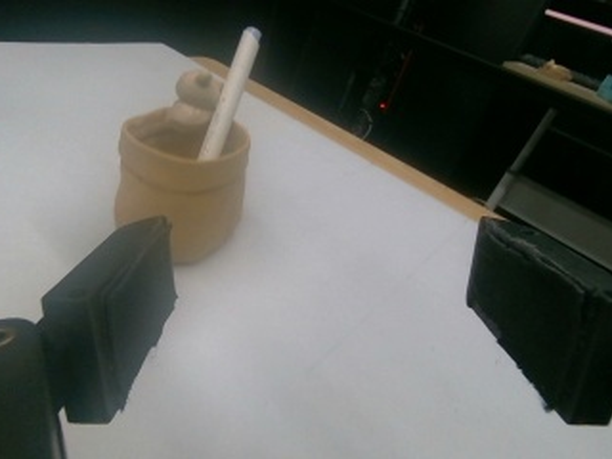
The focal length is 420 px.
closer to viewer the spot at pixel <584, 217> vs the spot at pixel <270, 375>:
The spot at pixel <270, 375>
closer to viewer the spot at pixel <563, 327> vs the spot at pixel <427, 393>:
The spot at pixel <563, 327>
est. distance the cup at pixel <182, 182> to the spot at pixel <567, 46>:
163.1 centimeters
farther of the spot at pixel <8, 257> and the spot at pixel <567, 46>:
The spot at pixel <567, 46>
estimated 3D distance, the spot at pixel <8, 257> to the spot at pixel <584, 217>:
175.6 centimeters
